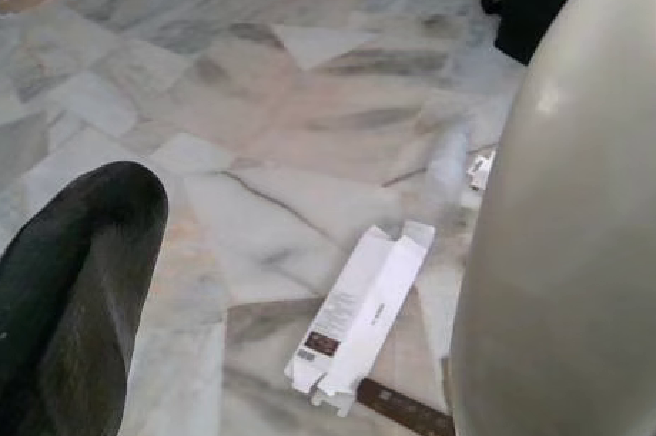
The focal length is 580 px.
Operator: I need the width of the flattened white carton. Answer in a sentence.
Robot: The physical width of the flattened white carton comes out to 10.7 cm.
Operator: What's the z-distance of the flattened white carton from the camera? Answer in a sentence.
Robot: The distance from the camera to the flattened white carton is 86.3 cm.
